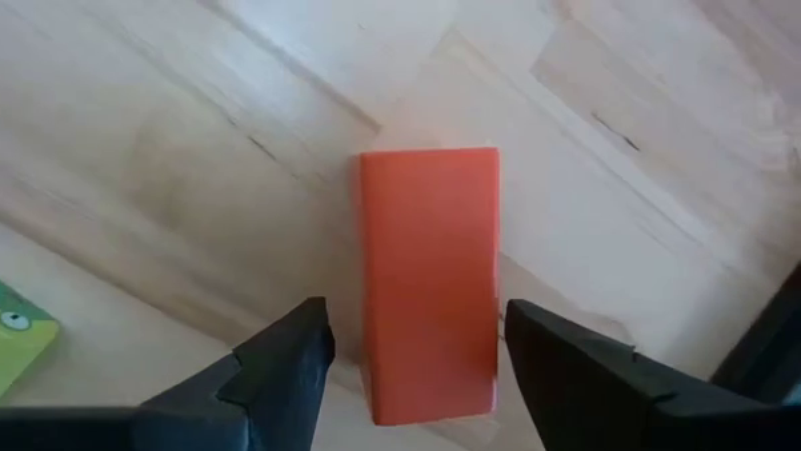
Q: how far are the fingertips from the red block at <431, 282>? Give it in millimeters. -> 16 millimeters from the fingertips.
